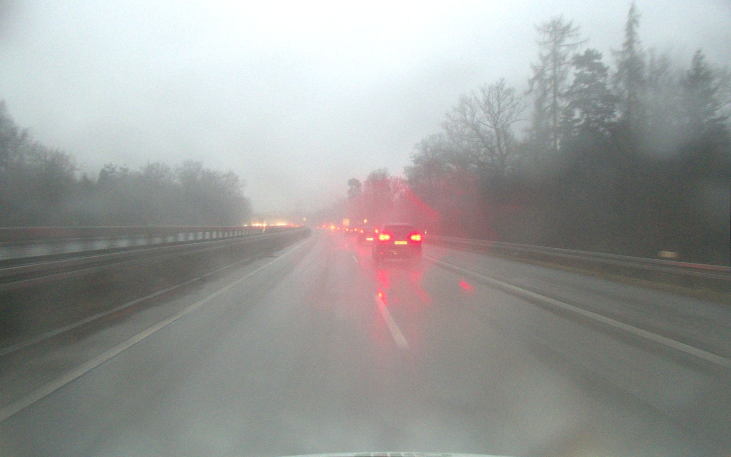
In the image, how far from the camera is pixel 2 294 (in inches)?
396

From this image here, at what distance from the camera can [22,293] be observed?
934cm

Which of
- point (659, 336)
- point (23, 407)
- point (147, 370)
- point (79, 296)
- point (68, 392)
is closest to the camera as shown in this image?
point (23, 407)

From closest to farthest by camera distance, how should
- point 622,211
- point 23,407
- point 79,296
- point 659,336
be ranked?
point 23,407, point 659,336, point 79,296, point 622,211

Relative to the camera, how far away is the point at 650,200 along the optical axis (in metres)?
28.0

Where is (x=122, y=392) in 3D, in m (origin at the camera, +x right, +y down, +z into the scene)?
(-2.26, 1.45, 5.58)

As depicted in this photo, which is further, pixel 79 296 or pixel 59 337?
pixel 79 296

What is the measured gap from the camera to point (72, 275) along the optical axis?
10.1m

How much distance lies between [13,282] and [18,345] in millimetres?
1735

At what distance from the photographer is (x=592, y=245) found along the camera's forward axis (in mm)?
31137

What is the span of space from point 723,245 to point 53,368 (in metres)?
13.1

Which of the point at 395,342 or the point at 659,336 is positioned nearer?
the point at 395,342

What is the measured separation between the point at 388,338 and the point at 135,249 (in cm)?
879

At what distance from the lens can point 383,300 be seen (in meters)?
12.8

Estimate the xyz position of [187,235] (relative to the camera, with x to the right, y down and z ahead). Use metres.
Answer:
(-5.98, 0.32, 20.02)

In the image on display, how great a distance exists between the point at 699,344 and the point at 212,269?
531 inches

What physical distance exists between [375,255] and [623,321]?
545 inches

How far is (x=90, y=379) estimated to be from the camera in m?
6.22

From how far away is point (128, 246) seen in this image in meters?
14.8

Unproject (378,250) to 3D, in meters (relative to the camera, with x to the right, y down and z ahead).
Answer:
(0.27, 0.95, 23.53)

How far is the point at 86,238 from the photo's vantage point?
11.8 m

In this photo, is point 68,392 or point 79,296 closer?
point 68,392

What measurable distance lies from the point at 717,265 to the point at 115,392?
1291 centimetres
